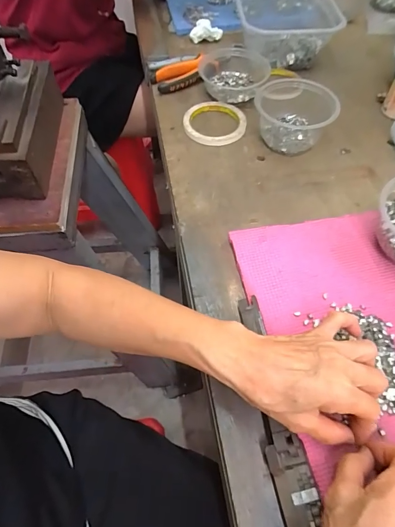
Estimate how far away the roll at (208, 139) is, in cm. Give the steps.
Opposite edges: (182, 123), (246, 123)
Physical span ≈ 10.1 cm
Span in the image = 246 - 182 = 64 px
Focal length ≈ 350 px
Distance = focal length * physical span / span in the image = 350 * 10.1 / 64 = 55.2 cm
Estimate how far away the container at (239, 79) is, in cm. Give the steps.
Opposite edges: (198, 69), (271, 69)
Physical span ≈ 12.1 cm
Span in the image = 271 - 198 = 73 px
Distance = focal length * physical span / span in the image = 350 * 12.1 / 73 = 58.0 cm
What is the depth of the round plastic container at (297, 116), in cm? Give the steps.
Opposite edges: (254, 103), (340, 103)
Physical span ≈ 12.9 cm
Span in the image = 340 - 254 = 86 px
Distance = focal length * physical span / span in the image = 350 * 12.9 / 86 = 52.5 cm
